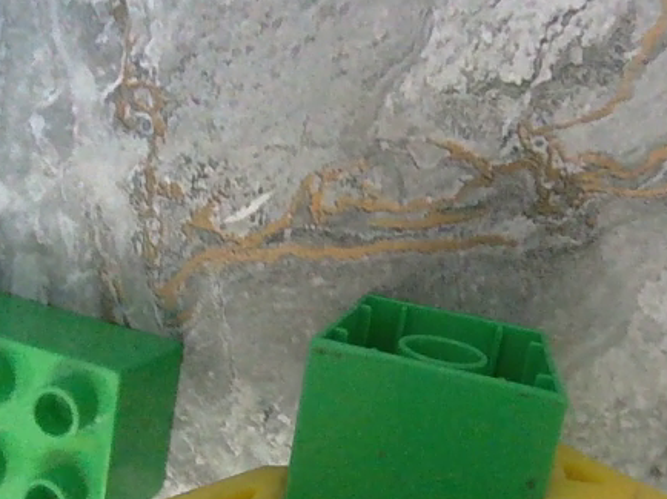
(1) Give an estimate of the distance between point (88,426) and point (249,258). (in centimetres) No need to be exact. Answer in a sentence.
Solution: A string stretched from point (88,426) to point (249,258) would measure 4 cm.
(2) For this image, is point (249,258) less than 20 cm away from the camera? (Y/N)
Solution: Y.
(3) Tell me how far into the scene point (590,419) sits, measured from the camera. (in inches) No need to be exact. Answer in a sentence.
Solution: The z-distance from the camera to point (590,419) is 4 in.
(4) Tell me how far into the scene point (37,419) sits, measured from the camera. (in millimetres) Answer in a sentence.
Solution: From the lens, point (37,419) is about 99 mm away.
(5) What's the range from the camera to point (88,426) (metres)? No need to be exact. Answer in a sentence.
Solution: The camera sees point (88,426) at a depth of 0.10 m.
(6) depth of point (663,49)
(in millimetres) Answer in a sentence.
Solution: From where the picture was taken, point (663,49) is about 87 mm away.
